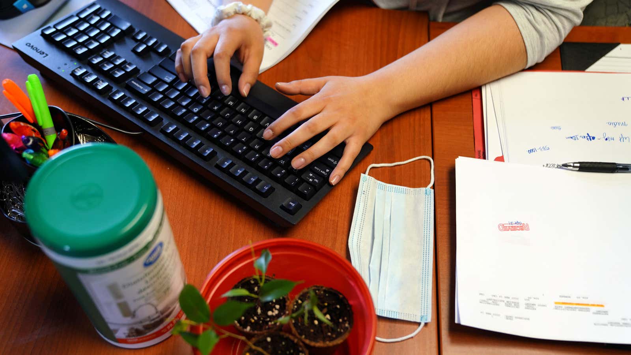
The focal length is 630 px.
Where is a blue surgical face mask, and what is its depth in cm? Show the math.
Location: (395, 245)
Edges: (386, 163), (404, 339)
Size in the image = sqrt((404 - 386)**2 + (339 - 163)**2) = 177 px
Physical size ~ 20.0 cm
Distance from the camera = focal length * physical size / size in the image = 630 * 20.0 / 177 = 71.2 cm
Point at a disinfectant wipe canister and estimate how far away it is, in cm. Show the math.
Location: (110, 240)
Edges: (66, 149), (155, 342)
Size in the image = sqrt((155 - 66)**2 + (342 - 149)**2) = 213 px
Physical size ~ 17.0 cm
Distance from the camera = focal length * physical size / size in the image = 630 * 17.0 / 213 = 50.3 cm
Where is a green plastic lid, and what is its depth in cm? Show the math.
Location: (90, 199)
Edges: (27, 221), (153, 178)
Size in the image = sqrt((153 - 27)**2 + (221 - 178)**2) = 133 px
Physical size ~ 10.4 cm
Distance from the camera = focal length * physical size / size in the image = 630 * 10.4 / 133 = 49.3 cm
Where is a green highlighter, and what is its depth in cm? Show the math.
Location: (41, 109)
Edges: (30, 74), (52, 146)
Size in the image = sqrt((52 - 30)**2 + (146 - 74)**2) = 75 px
Physical size ~ 8.0 cm
Distance from the camera = focal length * physical size / size in the image = 630 * 8.0 / 75 = 67.2 cm
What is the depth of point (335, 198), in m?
0.75
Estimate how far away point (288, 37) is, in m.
0.92
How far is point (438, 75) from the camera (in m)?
0.84
